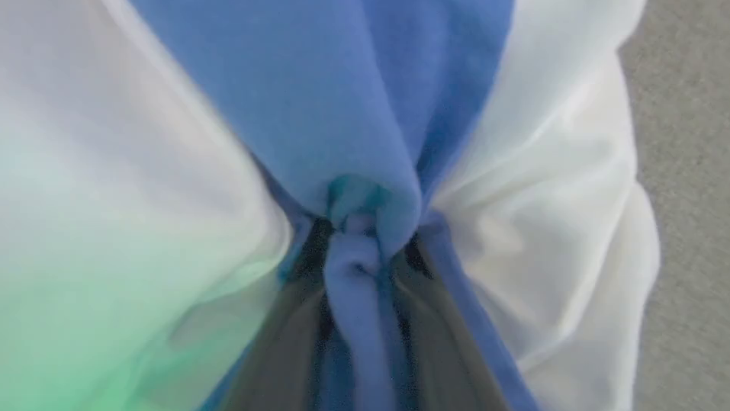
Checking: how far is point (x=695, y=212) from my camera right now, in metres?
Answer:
approximately 0.109 m
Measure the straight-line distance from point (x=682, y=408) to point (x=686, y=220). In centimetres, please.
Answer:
approximately 5.5 cm
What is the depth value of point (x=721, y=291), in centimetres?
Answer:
approximately 10.9 cm
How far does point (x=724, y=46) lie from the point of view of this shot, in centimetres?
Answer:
approximately 11.0 cm
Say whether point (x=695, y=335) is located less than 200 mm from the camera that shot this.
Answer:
yep
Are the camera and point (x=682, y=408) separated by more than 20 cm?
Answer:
nope
